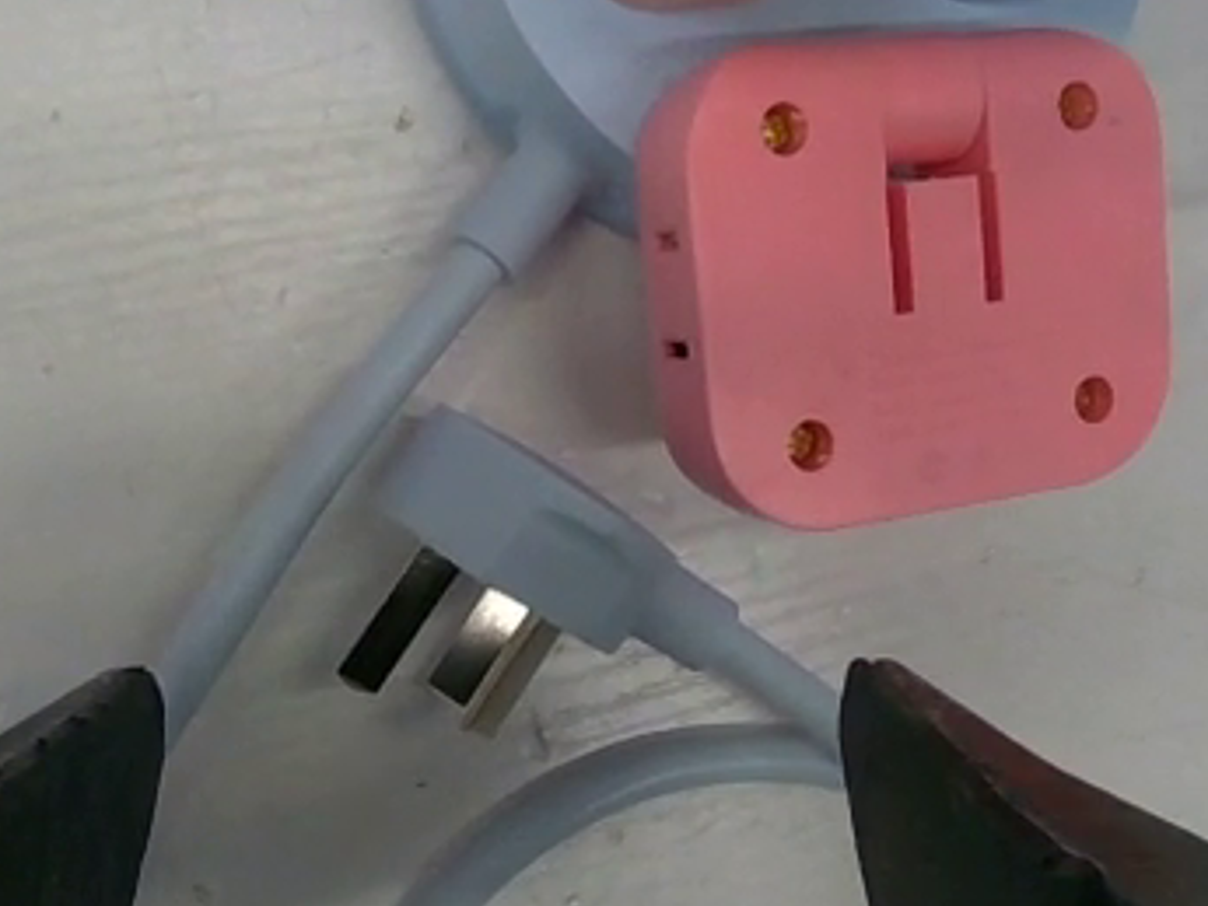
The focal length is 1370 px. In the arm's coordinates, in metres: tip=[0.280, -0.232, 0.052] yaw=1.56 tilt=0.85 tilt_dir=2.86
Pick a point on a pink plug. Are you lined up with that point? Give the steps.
Pink plug: pixel (901, 232)
Spot straight below the gripper: (441, 639)
Gap right in the picture ≈ 0.046 m
Gap up in the picture ≈ 0.051 m
Picture right, in the arm's axes = (cos(yaw), sin(yaw)) = (cos(1.56), sin(1.56)) = (0.011, 1.000)
Picture up, in the arm's axes = (-sin(yaw), cos(yaw)) = (-1.000, 0.011)
Move = gap right × picture right + gap up × picture up = 0.046 × (0.011, 1.000) + 0.051 × (-1.000, 0.011) = (-0.050, 0.047) m
New position = tip + move = (0.280, -0.232) + (-0.050, 0.047) = (0.230, -0.185) m
Distance to move = √((-0.050)² + 0.047²) = 0.069 m
Lined up (within 0.02 m)? 0.069 ≥ 0.02, so no
